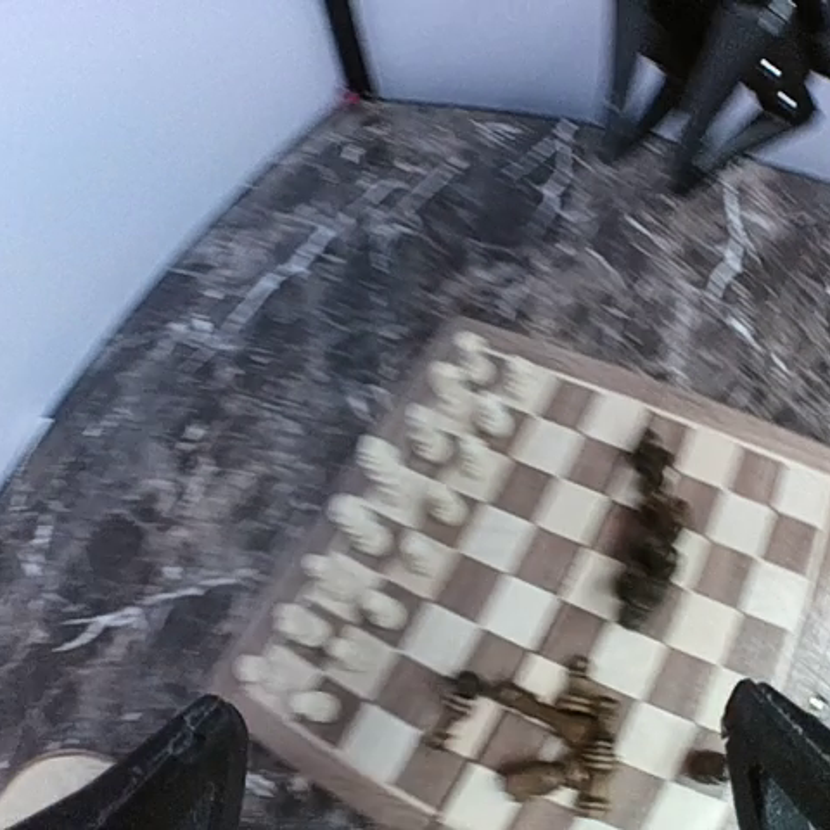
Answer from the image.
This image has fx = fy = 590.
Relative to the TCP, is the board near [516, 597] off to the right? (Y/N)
Y.

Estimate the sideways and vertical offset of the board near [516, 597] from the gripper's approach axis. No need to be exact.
Right by 1 in / down by 4 in.

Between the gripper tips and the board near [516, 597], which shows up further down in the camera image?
The gripper tips.

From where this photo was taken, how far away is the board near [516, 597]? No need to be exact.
11 in.

